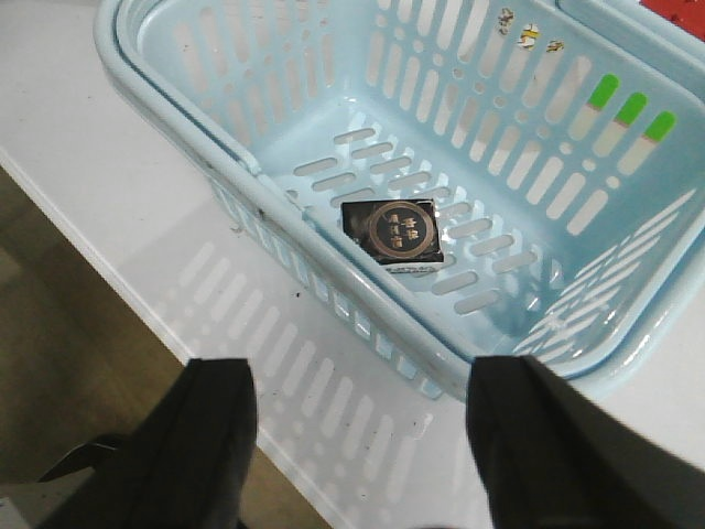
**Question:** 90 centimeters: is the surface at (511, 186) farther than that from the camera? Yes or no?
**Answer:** No

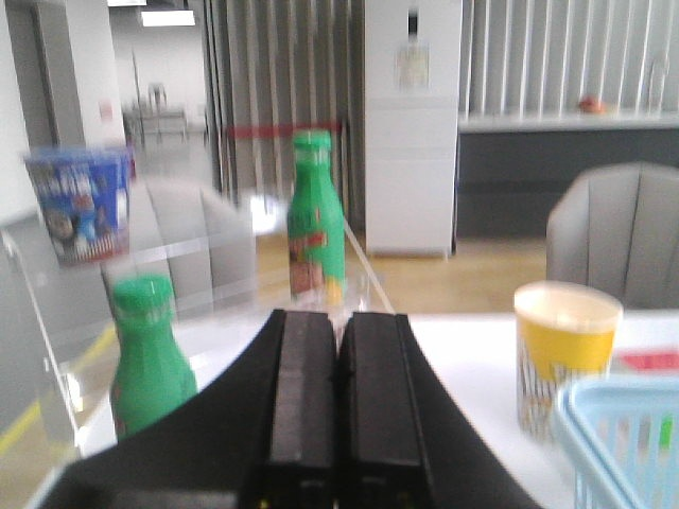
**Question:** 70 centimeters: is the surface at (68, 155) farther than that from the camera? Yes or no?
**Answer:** No

